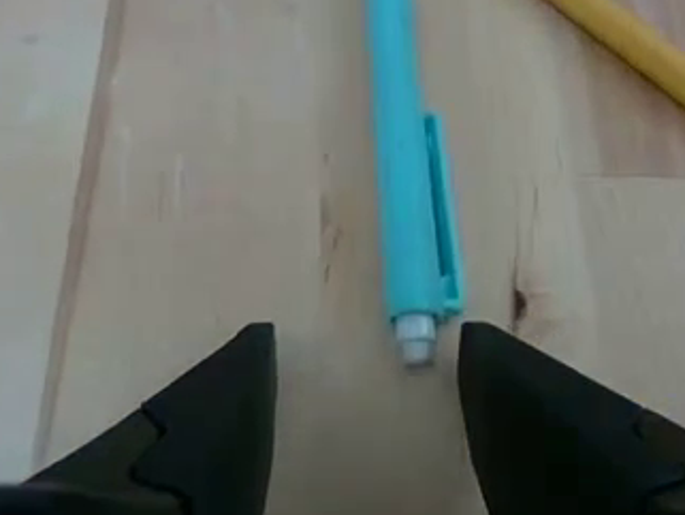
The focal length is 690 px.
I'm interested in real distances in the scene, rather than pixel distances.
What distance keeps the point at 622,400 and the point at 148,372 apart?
6.8 cm

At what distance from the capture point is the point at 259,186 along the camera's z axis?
12.2 cm

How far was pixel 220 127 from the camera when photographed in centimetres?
12.6

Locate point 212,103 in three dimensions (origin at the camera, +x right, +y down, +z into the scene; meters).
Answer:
(-0.024, -0.029, 0.128)

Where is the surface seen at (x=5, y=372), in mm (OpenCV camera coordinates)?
(-53, 18, 106)

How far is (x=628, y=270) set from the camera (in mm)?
120

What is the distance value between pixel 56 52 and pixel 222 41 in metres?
0.032

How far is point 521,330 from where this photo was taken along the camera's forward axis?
0.376 feet

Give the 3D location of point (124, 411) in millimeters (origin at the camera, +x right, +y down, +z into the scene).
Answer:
(-34, 24, 105)

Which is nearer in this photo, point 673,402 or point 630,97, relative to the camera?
point 673,402

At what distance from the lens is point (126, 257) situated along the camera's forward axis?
0.115 metres

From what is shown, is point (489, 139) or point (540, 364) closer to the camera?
point (540, 364)

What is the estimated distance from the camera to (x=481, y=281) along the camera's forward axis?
117 millimetres

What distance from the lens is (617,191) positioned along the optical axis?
126mm

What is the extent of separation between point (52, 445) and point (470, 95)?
0.095 m

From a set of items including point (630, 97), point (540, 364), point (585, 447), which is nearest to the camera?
point (585, 447)

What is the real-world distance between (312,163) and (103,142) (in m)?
0.038

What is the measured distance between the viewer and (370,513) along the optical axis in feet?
0.336

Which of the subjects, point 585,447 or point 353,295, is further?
point 353,295

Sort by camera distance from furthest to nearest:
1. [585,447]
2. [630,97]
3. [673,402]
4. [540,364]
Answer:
[630,97] → [673,402] → [540,364] → [585,447]

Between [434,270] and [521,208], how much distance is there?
0.021m

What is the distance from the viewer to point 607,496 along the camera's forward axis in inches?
2.59
